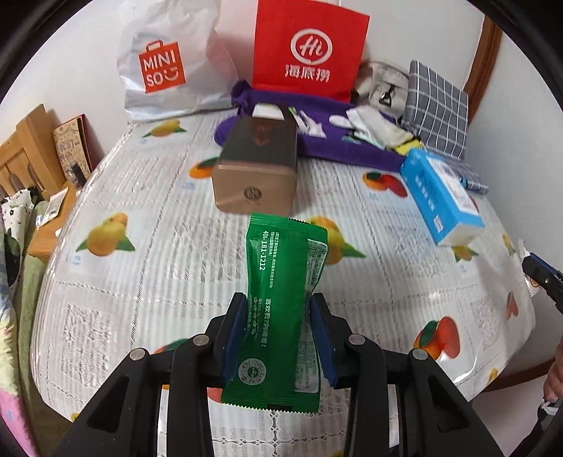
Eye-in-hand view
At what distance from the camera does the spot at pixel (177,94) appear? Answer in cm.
It's 30cm away.
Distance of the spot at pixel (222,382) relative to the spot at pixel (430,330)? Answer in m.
Straight line: 0.22m.
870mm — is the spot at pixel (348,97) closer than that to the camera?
yes
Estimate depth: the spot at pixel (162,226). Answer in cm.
21cm, roughly.
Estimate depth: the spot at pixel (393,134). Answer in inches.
Approximately 13in.
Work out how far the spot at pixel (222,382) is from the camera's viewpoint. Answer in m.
Close to 0.06m.
